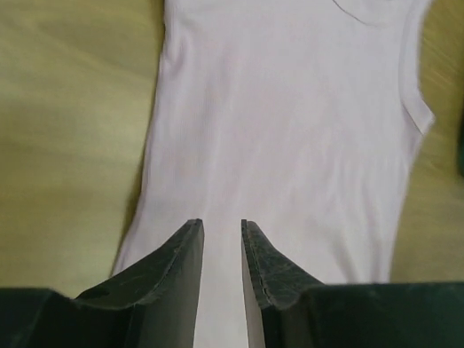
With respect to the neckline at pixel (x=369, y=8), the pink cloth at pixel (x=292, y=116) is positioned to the left in the frame.
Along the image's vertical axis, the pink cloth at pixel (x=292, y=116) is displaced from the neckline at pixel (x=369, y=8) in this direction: down.
